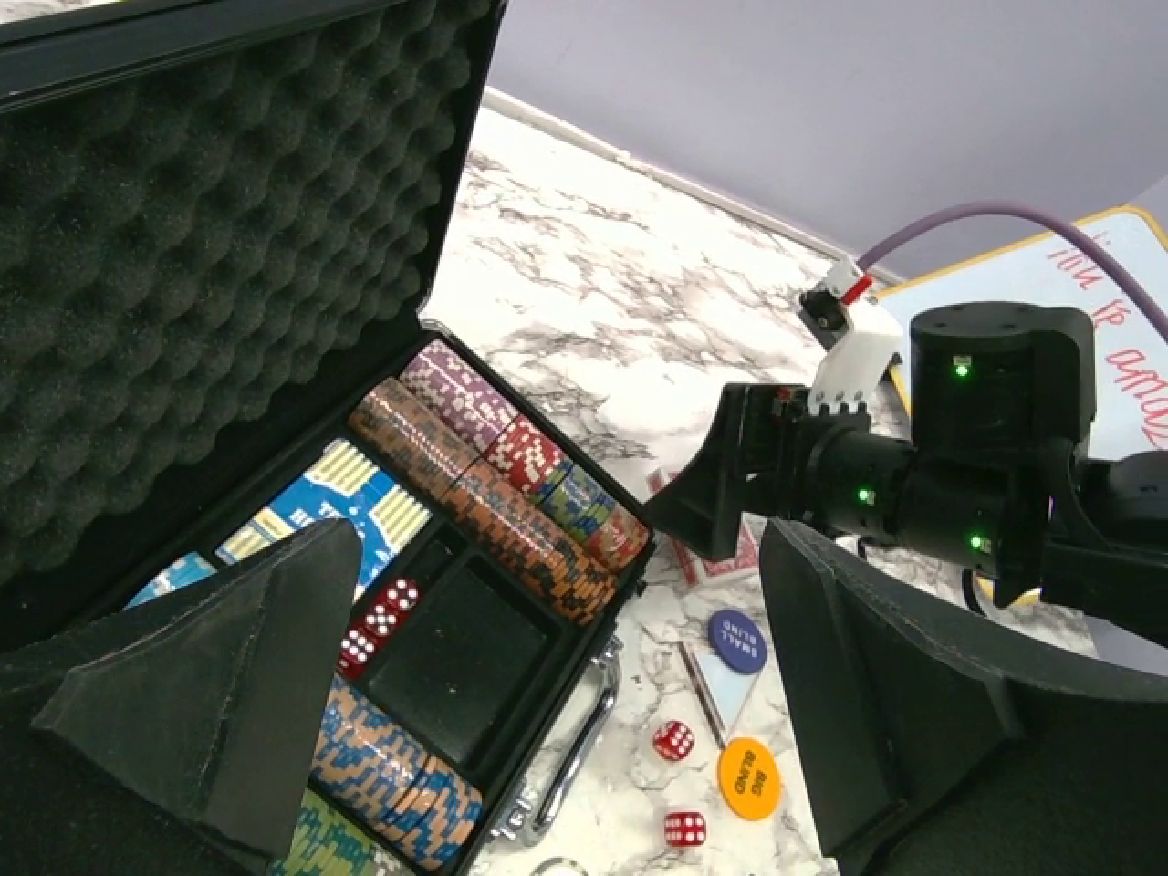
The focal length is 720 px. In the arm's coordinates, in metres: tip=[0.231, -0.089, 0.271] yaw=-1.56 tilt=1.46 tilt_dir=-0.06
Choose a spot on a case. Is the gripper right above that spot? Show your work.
Case: pixel (229, 172)
Where the gripper would land: (305, 740)
Offset right in the image ≈ -0.091 m
Offset up in the image ≈ 0.148 m
Image right, in the arm's axes = (cos(yaw), sin(yaw)) = (cos(-1.56), sin(-1.56)) = (0.011, -1.000)
Image up, in the arm's axes = (-sin(yaw), cos(yaw)) = (1.000, 0.011)
Move = offset right * image right + offset up * image up = -0.091 * (0.011, -1.000) + 0.148 * (1.000, 0.011) = (0.147, 0.093) m
Target = tip + move = (0.231, -0.089) + (0.147, 0.093) = (0.378, 0.004) m
Length of the move = sqrt(0.147^2 + 0.093^2) = 0.174 m
Lined up (within 0.02 m)? 0.174 >= 0.02, so no
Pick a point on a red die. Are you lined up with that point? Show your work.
Red die: pixel (683, 825)
Where the gripper would land: (305, 740)
Offset right in the image ≈ 0.211 m
Offset up in the image ≈ -0.030 m
Image right, in the arm's axes = (cos(yaw), sin(yaw)) = (cos(-1.56), sin(-1.56)) = (0.011, -1.000)
Image up, in the arm's axes = (-sin(yaw), cos(yaw)) = (1.000, 0.011)
Move = offset right * image right + offset up * image up = 0.211 * (0.011, -1.000) + (-0.030) * (1.000, 0.011) = (-0.028, -0.211) m
Target = tip + move = (0.231, -0.089) + (-0.028, -0.211) = (0.203, -0.300) m
Length of the move = sqrt((-0.028)^2 + (-0.211)^2) = 0.213 m
Lined up (within 0.02 m)? 0.213 >= 0.02, so no
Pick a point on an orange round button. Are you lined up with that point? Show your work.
Orange round button: pixel (749, 771)
Where the gripper would land: (305, 740)
Offset right in the image ≈ 0.275 m
Offset up in the image ≈ 0.004 m
Image right, in the arm's axes = (cos(yaw), sin(yaw)) = (cos(-1.56), sin(-1.56)) = (0.011, -1.000)
Image up, in the arm's axes = (-sin(yaw), cos(yaw)) = (1.000, 0.011)
Move = offset right * image right + offset up * image up = 0.275 * (0.011, -1.000) + 0.004 * (1.000, 0.011) = (0.007, -0.275) m
Target = tip + move = (0.231, -0.089) + (0.007, -0.275) = (0.238, -0.364) m
Length of the move = sqrt(0.007^2 + (-0.275)^2) = 0.275 m
Lined up (within 0.02 m)? 0.275 >= 0.02, so no
